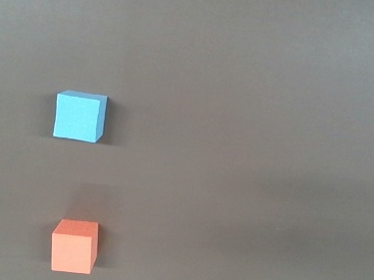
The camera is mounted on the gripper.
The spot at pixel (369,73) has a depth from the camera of 59.5 cm.
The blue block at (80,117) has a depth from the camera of 51.9 cm.
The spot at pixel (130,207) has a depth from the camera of 61.4 cm.
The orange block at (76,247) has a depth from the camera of 56.0 cm.
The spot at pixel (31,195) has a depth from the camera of 60.1 cm.
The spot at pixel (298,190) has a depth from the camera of 62.3 cm.
